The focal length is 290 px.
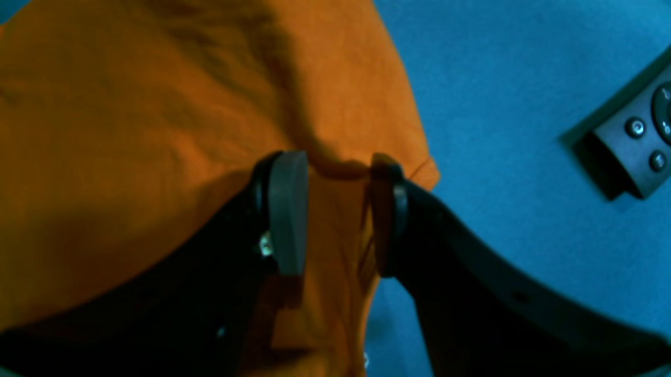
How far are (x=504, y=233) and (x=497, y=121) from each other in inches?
2.17

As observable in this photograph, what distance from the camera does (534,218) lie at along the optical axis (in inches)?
5.47

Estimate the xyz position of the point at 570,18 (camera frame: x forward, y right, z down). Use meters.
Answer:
(0.136, 0.113, -0.082)

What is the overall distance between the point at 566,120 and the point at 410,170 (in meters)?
0.08

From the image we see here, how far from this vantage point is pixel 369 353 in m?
0.14

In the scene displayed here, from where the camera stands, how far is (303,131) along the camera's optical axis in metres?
0.12

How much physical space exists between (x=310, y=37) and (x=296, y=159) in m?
0.06

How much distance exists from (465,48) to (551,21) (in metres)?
0.04

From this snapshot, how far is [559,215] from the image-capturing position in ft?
0.45

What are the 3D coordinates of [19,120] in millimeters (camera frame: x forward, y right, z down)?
(134, -151, -33)

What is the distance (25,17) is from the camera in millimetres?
143

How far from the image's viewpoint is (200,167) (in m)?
0.13

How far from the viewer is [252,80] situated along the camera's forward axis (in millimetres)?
125

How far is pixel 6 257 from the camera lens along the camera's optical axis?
128 millimetres

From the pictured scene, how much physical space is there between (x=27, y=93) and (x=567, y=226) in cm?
27.1

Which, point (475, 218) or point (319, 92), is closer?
point (319, 92)

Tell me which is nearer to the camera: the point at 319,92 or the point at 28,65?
the point at 319,92

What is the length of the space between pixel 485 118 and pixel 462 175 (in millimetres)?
30

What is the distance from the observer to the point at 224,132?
129 millimetres

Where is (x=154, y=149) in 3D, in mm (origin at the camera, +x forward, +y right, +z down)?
(128, -81, -18)
